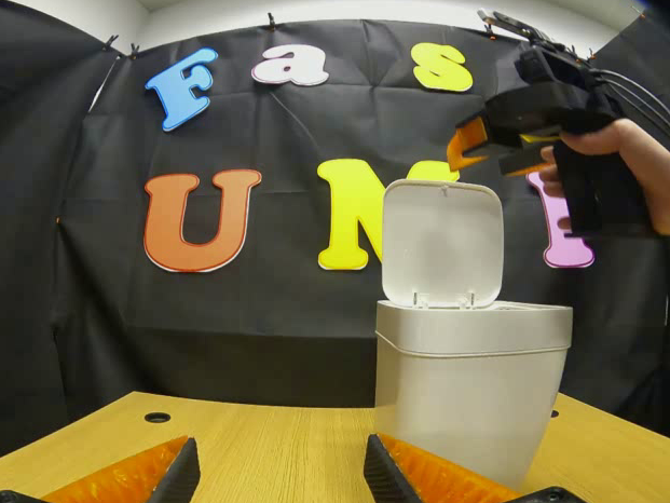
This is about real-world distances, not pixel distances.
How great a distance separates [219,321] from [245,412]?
244mm

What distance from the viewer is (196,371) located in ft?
2.33

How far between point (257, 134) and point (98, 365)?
0.79 m

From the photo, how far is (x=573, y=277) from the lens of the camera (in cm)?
74.6

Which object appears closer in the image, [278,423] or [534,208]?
[278,423]

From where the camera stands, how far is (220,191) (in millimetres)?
789

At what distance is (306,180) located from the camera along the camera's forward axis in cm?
80.5

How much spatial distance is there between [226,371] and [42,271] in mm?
581

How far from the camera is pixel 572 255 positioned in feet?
2.46

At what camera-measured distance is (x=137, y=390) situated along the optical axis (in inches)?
27.20

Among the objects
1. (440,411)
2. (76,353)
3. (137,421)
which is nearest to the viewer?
(440,411)

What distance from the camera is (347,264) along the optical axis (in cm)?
77.2

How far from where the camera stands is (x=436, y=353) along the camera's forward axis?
269mm

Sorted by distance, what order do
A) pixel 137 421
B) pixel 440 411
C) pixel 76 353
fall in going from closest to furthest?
pixel 440 411, pixel 137 421, pixel 76 353

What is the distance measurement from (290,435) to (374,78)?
101.6cm

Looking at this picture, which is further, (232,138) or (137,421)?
(232,138)

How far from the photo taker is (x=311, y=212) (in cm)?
79.1

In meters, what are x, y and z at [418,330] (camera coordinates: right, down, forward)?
(0.071, 0.072, 0.274)

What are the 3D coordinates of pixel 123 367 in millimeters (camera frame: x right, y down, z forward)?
(-525, 317, 697)

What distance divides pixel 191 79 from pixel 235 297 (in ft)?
2.43

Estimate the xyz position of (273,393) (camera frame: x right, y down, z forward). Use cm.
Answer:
(-13.5, 36.5, 71.5)

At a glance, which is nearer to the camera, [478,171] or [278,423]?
[278,423]

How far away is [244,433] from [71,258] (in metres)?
0.69
